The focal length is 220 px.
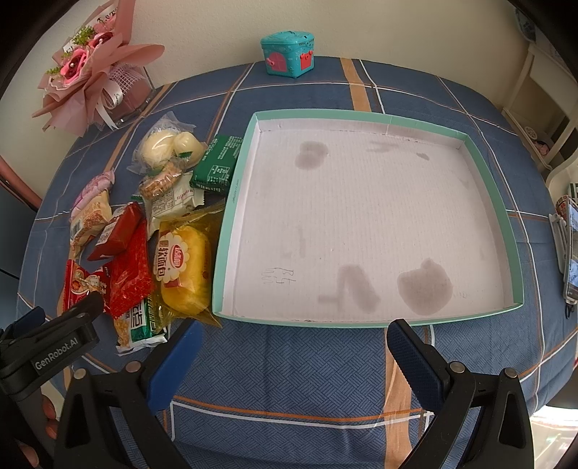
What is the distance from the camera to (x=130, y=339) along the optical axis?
14.8 cm

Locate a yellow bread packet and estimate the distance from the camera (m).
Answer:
(184, 267), 0.155 m

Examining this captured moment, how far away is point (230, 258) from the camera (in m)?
0.19

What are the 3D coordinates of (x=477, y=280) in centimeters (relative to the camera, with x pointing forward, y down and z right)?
(16.7, 2.8, 18.7)

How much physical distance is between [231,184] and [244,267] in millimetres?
82

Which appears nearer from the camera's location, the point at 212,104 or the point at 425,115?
the point at 425,115

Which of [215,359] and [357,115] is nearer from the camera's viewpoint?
[215,359]

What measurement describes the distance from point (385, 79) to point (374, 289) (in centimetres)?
39.0

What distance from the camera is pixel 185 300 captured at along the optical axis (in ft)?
0.49

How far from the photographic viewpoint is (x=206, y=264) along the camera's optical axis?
0.562 feet

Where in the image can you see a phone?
[571,249]

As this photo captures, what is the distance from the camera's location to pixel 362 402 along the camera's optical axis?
14.3 cm

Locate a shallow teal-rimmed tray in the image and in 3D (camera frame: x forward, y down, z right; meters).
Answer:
(361, 117), at (0.223, -0.164, 0.083)

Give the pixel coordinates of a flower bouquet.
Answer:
(90, 83)

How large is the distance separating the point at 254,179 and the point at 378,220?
132 millimetres

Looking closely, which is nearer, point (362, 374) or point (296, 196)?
point (362, 374)

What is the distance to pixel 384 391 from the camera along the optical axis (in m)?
0.14

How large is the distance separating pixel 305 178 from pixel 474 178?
0.740ft

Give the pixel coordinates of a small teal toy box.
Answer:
(289,54)

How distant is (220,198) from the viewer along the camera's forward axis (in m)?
0.22

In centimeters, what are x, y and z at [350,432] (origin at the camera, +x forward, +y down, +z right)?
(13.3, 14.5, 4.7)

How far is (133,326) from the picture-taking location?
0.15 metres
